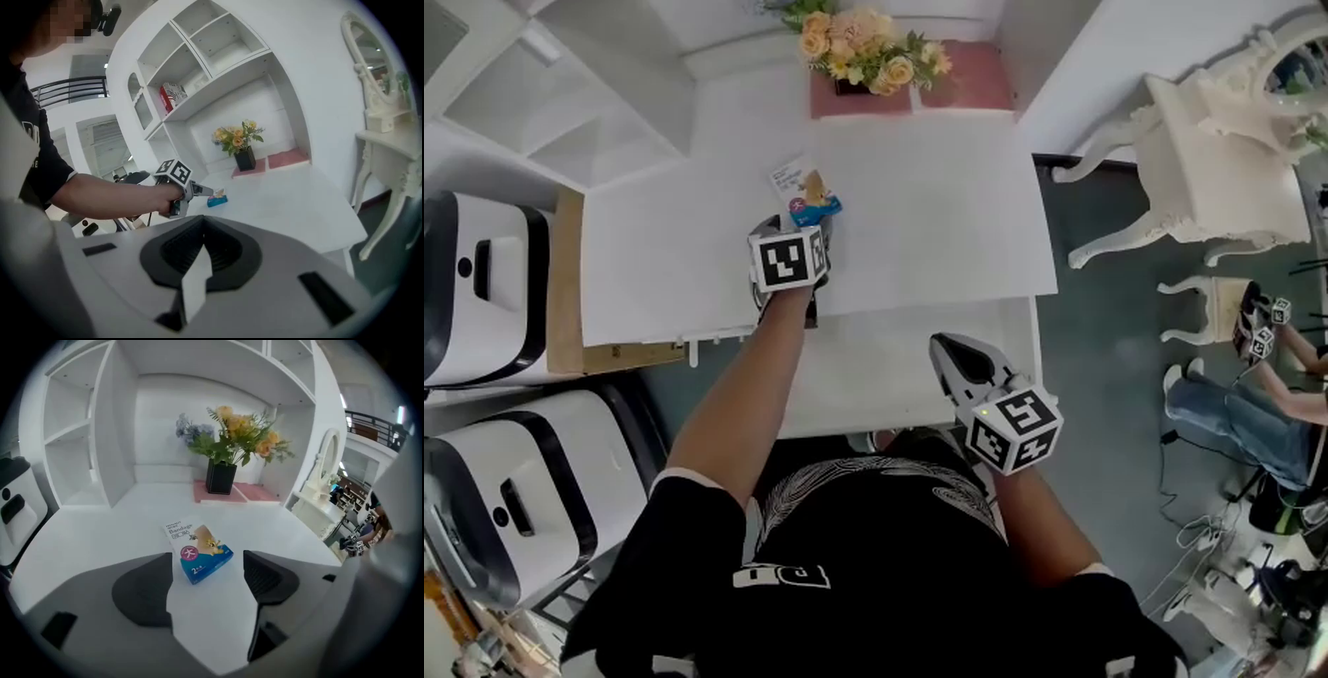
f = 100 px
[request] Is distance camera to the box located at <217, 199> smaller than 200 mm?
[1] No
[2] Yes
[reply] [1]
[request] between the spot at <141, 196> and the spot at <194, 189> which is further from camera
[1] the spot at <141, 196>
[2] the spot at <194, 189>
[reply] [2]
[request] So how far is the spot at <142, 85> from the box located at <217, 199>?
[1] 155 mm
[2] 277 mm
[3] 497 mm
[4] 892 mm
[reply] [4]
